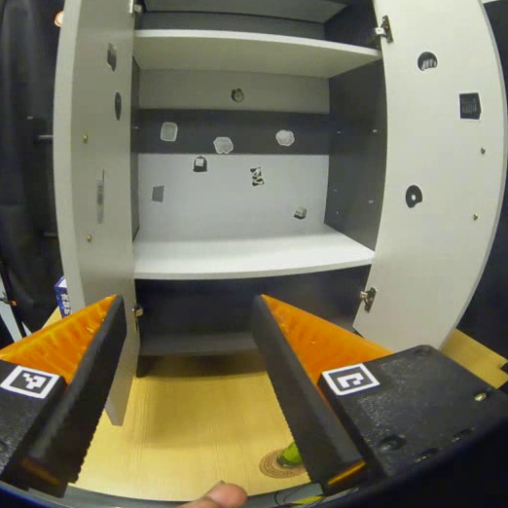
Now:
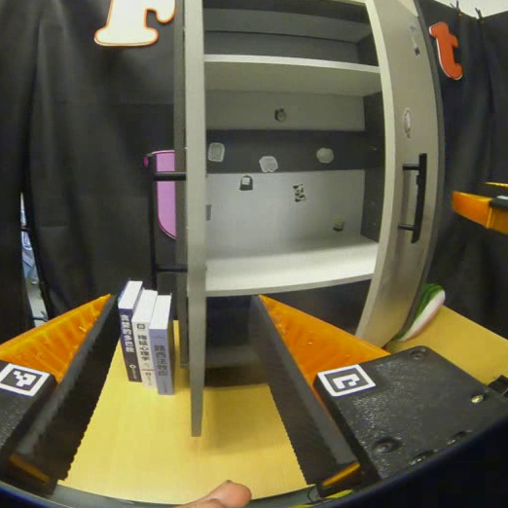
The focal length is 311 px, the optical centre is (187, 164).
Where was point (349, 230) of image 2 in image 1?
[312, 217]
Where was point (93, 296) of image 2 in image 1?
[55, 279]
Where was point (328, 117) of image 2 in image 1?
[289, 98]
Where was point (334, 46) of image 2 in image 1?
[299, 26]
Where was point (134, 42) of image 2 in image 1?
hidden
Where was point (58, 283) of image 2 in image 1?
[16, 263]
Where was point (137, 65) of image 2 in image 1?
hidden
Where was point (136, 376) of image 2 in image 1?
hidden
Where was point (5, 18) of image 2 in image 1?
out of view
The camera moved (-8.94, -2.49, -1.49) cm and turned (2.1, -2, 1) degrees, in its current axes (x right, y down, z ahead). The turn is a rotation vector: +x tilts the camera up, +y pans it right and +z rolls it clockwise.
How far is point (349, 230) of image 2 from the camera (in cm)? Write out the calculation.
Same point in image 1: (312, 217)
Lens distortion: too large to triangulate
Depth by eye ≈ 76.0 cm
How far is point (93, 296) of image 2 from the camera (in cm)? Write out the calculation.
Same point in image 1: (55, 279)
Lens distortion: too large to triangulate
Depth by eye ≈ 81.5 cm
